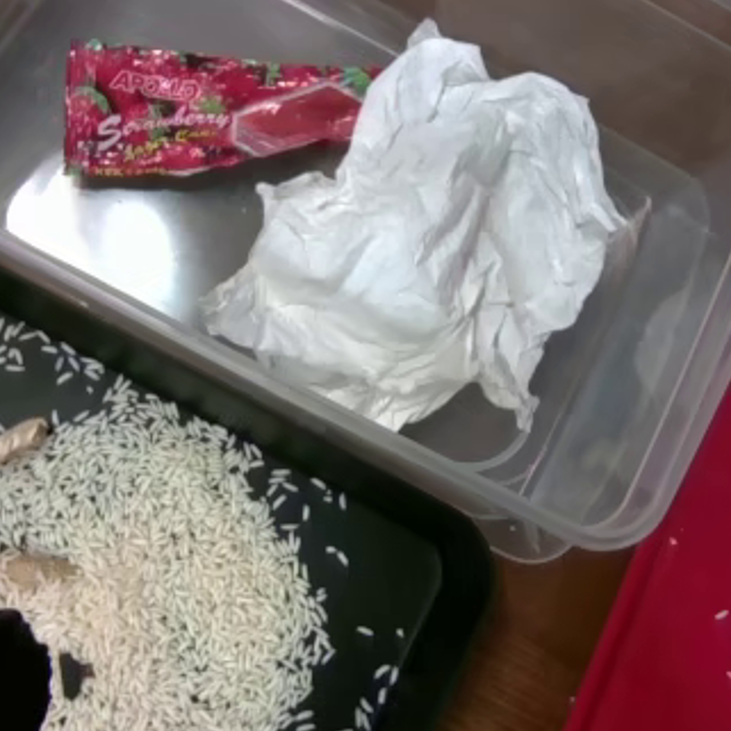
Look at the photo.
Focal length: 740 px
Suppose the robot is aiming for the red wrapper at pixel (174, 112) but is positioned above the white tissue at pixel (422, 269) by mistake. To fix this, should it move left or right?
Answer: Left
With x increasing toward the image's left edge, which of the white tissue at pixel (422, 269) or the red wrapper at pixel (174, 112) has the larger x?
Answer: The red wrapper
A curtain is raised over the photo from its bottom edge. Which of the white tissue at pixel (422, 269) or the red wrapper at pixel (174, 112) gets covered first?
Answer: The white tissue
